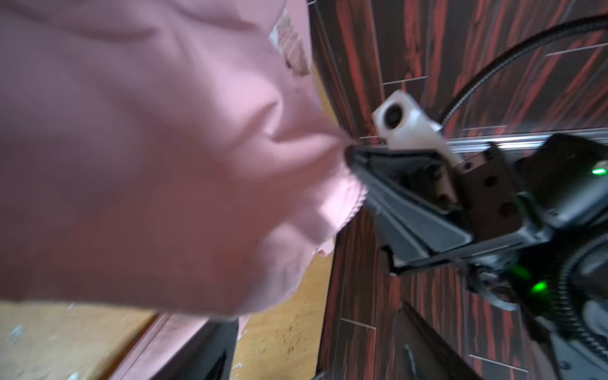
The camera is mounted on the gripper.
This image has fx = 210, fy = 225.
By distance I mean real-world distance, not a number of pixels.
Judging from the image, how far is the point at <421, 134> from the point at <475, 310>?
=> About 60.2 cm.
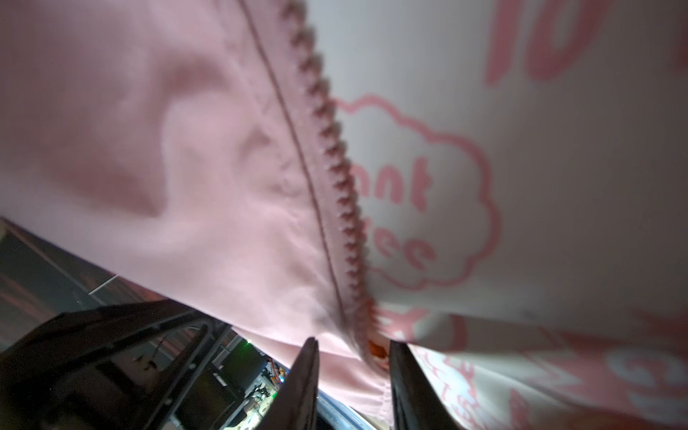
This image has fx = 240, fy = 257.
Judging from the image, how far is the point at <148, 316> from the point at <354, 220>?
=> About 10.5 cm.
